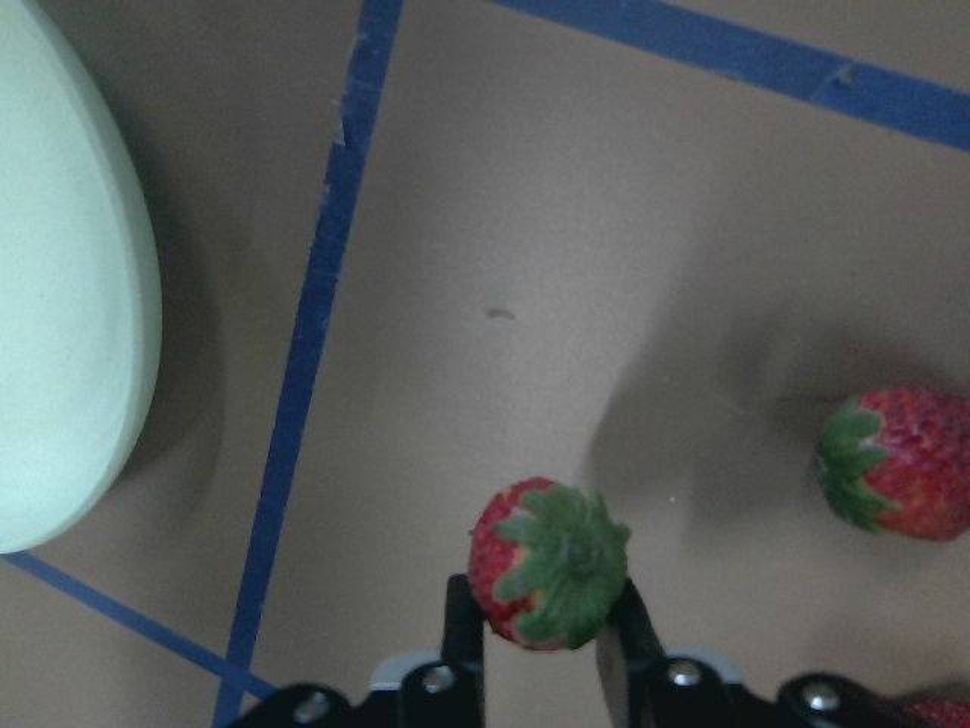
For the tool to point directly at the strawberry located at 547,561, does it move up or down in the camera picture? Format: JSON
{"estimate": "up"}
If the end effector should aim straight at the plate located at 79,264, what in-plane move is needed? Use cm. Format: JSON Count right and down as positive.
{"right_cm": -13, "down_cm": -8}
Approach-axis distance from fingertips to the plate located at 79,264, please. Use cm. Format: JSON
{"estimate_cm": 5}
